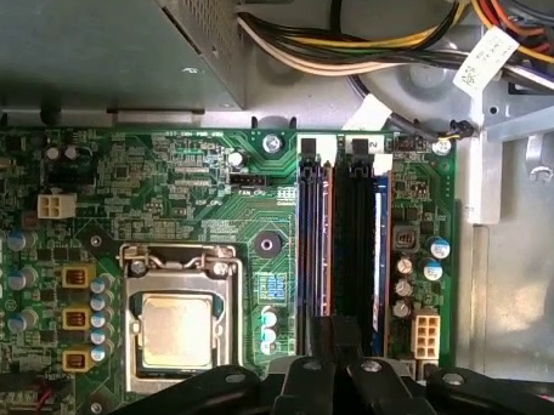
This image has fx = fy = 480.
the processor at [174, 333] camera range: 21 centimetres
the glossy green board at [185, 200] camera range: 21 centimetres
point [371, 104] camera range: 20 centimetres
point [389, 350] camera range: 20 centimetres
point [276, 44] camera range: 19 centimetres
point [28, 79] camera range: 16 centimetres
